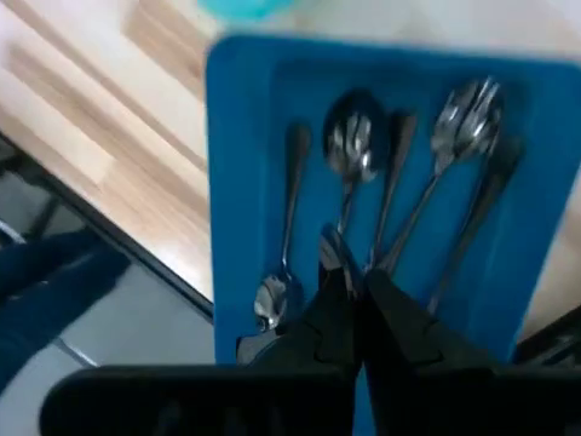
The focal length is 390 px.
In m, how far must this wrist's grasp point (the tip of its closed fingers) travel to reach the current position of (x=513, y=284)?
0.160

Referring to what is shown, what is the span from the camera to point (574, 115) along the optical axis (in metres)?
0.165

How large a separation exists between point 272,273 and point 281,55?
158 millimetres

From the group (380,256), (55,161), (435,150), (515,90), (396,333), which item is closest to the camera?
(396,333)

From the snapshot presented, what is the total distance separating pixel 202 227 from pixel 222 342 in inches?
3.72

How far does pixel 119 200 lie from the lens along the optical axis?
340 millimetres

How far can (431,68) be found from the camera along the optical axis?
0.216 m

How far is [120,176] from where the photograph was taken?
0.330 metres

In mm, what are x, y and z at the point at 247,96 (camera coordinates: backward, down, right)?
(-245, -75, -26)

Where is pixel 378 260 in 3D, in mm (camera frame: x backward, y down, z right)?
(-281, 31, 64)

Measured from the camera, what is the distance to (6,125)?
344 mm

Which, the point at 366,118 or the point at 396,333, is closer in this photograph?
the point at 396,333

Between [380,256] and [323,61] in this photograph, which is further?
[380,256]

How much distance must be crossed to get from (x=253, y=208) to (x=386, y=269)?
0.105 metres

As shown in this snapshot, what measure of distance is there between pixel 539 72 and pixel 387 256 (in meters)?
0.151

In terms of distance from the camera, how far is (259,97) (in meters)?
0.254

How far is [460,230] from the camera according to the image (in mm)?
255

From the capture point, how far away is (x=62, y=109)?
321 millimetres

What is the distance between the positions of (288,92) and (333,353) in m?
0.218

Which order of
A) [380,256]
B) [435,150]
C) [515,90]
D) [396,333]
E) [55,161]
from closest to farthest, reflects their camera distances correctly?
[396,333], [515,90], [435,150], [380,256], [55,161]

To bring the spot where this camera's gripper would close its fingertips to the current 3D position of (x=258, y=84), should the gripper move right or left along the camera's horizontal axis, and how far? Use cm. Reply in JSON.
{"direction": "left", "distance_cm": 3.8}

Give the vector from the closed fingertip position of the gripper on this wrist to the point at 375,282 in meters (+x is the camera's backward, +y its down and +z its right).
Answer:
(0.015, -0.004, 0.002)

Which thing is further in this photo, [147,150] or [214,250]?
[147,150]

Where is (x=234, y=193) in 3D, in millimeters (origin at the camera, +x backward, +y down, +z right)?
(-261, -16, -36)

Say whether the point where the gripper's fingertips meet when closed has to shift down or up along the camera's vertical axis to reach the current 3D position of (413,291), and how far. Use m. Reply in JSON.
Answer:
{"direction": "down", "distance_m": 0.035}

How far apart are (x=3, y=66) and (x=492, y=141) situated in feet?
1.195

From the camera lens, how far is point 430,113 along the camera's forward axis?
9.17 inches
